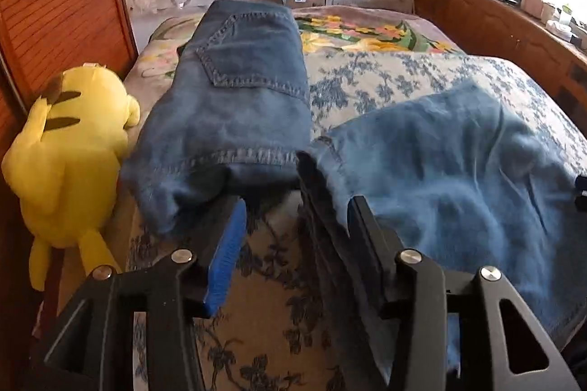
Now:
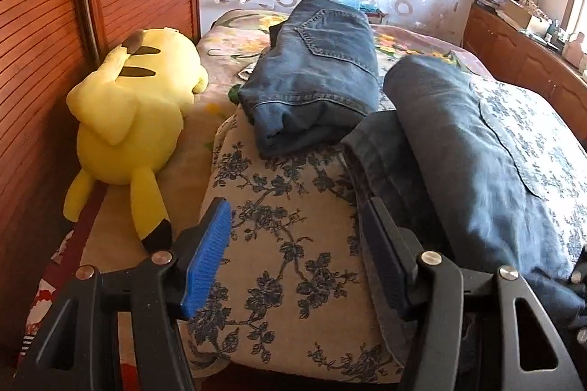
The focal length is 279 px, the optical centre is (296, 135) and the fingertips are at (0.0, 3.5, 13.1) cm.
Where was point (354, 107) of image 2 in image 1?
[268, 160]
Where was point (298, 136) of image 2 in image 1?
[206, 207]
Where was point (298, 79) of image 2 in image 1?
[188, 137]
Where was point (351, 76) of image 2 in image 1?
[264, 109]
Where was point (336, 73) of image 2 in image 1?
[242, 112]
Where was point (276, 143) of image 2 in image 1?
[180, 224]
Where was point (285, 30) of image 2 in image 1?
[184, 56]
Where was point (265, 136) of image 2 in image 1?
[158, 226]
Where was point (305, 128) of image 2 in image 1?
[211, 198]
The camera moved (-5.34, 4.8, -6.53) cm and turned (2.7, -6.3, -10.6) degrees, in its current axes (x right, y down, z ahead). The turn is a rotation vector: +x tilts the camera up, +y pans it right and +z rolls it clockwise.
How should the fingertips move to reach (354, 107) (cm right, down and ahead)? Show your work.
Same point in image 1: (268, 160)
Lens distortion: small
With the camera's turn undone = (268, 160) rotated by (-2.7, 6.3, 10.6) degrees = (293, 170)
Disparity in y = 170 - 107 = 63 px
Pixels from centre = 170 - 135 = 35 px
Depth = (focal length * move down - pixels from centre * move ahead) / disparity = (279 * 4.8 - 35 * (-6.53)) / 63 = (1339.2 - (-228.55)) / 63 = 1567.75 / 63 = 24.9 cm
Right of the camera = (x - centre x) * depth / focal length = (354 - 296) * 24.9 / 279 = 5.2 cm
Down from the camera = (y - centre y) * depth / focal length = (107 - 135) * 24.9 / 279 = -2.5 cm
From the fingertips = (right, down, depth) - fingertips = (5.2, -2.5, 24.9) - (0.0, 3.5, 13.1) = (5.2, -6.0, 11.8) cm
If I closed now, would that point be between the fingertips? no
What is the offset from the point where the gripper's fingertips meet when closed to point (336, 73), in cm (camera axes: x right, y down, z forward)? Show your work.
Same point in image 1: (242, 112)
Lens distortion: small
With the camera's turn undone = (242, 112) rotated by (-2.7, 6.3, 10.6) degrees = (277, 119)
Disparity in x = 277 - 336 = -59 px
Pixels from centre = 277 - 296 = -19 px
Depth = (focal length * move right - pixels from centre * move ahead) / disparity = (279 * (-5.34) - (-19) * (-6.53)) / (-59) = (-1489.86 - 124.07) / (-59) = -1613.93 / (-59) = 27.4 cm
Right of the camera = (x - centre x) * depth / focal length = (336 - 296) * 27.4 / 279 = 3.9 cm
Down from the camera = (y - centre y) * depth / focal length = (73 - 135) * 27.4 / 279 = -6.1 cm
From the fingertips = (right, down, depth) - fingertips = (3.9, -6.1, 27.4) - (0.0, 3.5, 13.1) = (3.9, -9.6, 14.3) cm
If I closed now, would that point be between the fingertips? no
